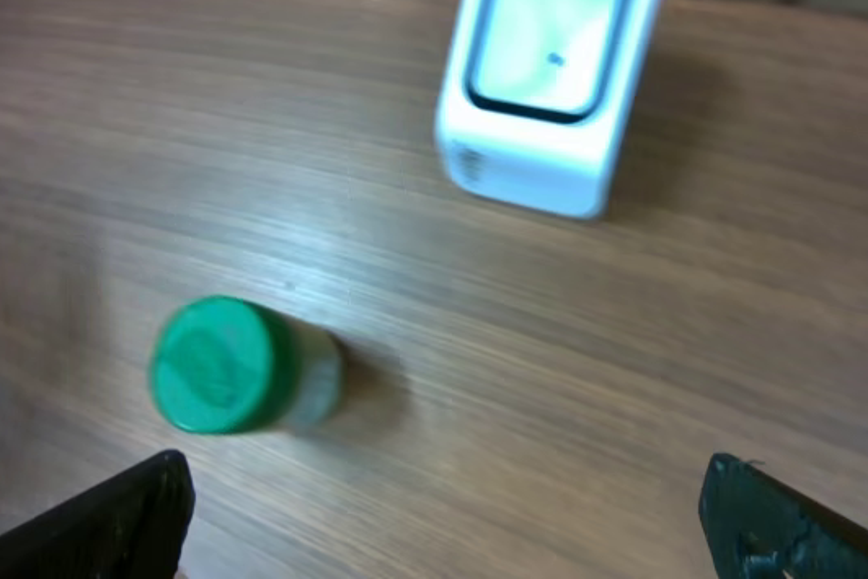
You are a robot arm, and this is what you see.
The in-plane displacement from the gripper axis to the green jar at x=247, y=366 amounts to 3.6 inches to the left and 2.5 inches down.
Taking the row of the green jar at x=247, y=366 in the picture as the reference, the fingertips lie below it.
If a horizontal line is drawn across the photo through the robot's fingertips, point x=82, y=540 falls below it.
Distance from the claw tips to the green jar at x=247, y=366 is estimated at 6.8 inches.
